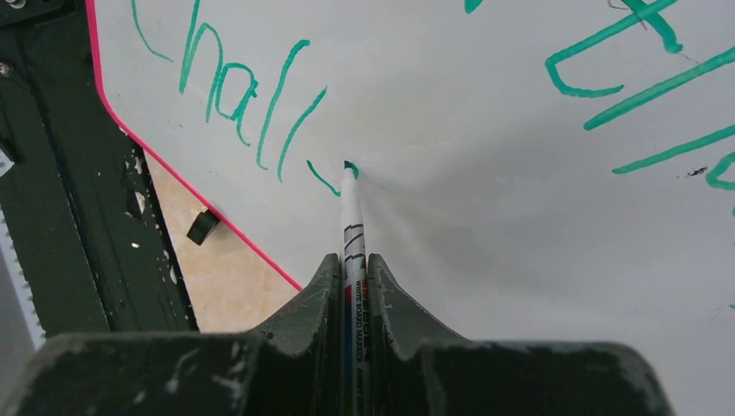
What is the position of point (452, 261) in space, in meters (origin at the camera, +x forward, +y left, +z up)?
(0.186, -0.042, -0.025)

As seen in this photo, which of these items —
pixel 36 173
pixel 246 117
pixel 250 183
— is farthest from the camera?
pixel 36 173

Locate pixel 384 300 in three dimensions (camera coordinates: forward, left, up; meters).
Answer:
(0.094, -0.004, -0.023)

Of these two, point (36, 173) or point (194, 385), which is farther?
point (36, 173)

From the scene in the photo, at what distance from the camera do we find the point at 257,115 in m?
0.20

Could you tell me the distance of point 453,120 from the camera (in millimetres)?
144

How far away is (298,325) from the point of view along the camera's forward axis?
78 mm

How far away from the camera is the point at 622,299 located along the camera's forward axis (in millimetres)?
150

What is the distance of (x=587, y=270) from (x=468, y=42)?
101mm

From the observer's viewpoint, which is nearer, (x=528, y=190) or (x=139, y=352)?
(x=139, y=352)

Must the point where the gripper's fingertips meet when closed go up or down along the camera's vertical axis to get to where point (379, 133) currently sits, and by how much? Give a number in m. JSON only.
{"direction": "up", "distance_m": 0.054}

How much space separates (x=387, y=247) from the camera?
0.670ft

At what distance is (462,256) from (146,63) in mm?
211

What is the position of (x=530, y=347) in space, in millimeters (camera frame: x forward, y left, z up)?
(34, -15, -13)

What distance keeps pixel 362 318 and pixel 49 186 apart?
32.4 cm

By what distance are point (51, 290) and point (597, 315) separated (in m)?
0.38

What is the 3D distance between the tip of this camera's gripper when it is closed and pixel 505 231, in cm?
6.5

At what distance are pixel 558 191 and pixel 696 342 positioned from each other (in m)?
0.08

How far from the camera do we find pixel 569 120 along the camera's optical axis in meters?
0.12

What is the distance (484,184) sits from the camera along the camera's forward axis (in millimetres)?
153

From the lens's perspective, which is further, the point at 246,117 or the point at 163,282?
the point at 163,282

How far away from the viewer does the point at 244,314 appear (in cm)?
30.8

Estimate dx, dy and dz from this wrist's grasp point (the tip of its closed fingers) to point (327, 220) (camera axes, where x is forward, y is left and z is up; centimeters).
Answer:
(6.9, 2.0, 1.5)

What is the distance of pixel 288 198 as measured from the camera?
8.83 inches

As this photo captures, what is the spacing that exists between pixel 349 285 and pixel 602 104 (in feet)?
0.32

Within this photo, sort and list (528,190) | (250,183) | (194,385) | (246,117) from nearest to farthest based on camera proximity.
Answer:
(194,385) → (528,190) → (246,117) → (250,183)

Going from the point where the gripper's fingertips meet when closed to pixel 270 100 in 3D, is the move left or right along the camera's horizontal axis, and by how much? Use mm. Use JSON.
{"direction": "left", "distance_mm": 44}
